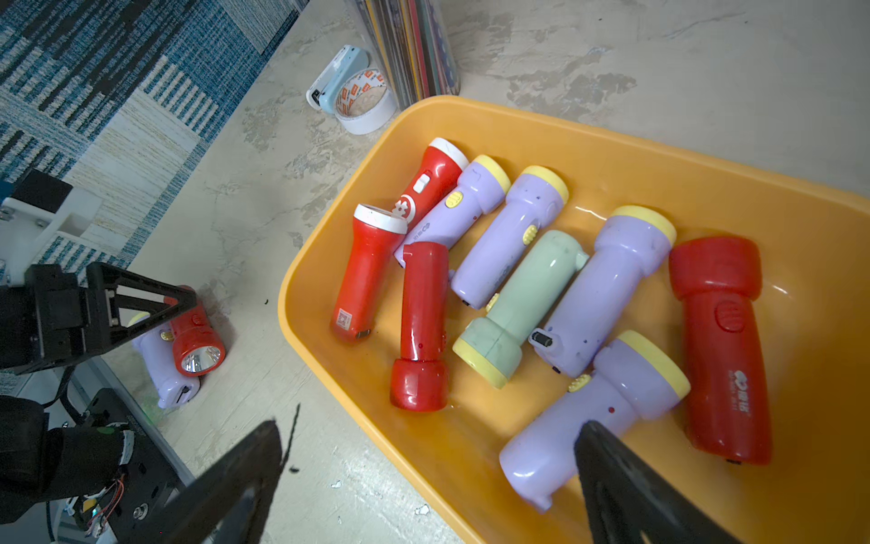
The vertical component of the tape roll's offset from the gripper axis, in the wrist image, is 2.7 in up.
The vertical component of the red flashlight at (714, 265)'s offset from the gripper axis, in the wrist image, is 0.1 in up.
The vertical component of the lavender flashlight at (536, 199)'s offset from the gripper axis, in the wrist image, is 1.0 in up.
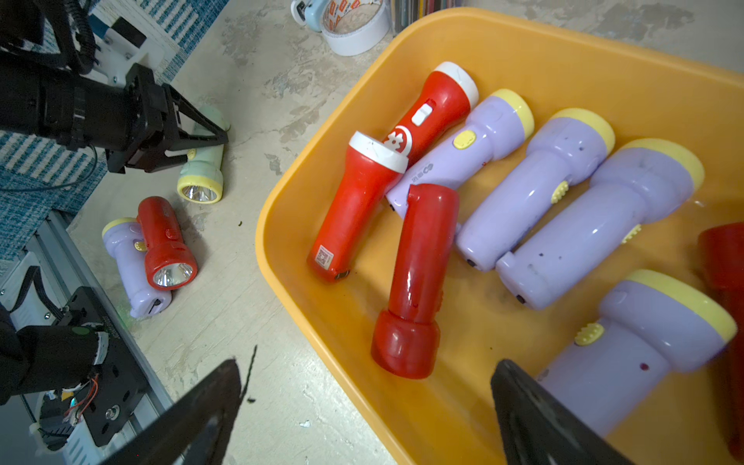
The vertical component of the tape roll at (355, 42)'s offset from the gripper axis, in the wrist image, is 5.4 in up.
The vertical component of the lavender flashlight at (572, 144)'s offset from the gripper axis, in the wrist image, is 2.3 in up.
